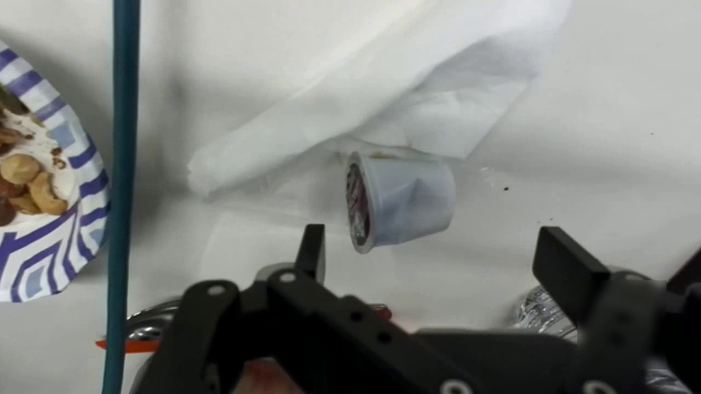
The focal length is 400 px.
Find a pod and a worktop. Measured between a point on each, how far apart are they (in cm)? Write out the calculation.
Pod: at (408, 200), depth ≈ 18.2 cm
Worktop: at (618, 104), depth ≈ 20.9 cm
Offset in the image plane ≈ 12.3 cm
Depth offset = 20.9 - 18.2 = 2.7 cm
Distance = sqrt(offset in the image plane^2 + depth offset^2) = sqrt(12.3^2 + 2.7^2) = 12.6 cm
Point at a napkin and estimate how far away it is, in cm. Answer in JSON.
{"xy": [345, 109], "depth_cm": 16.3}
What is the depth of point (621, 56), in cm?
19.5
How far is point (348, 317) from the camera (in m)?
0.091
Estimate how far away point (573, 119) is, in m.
0.212
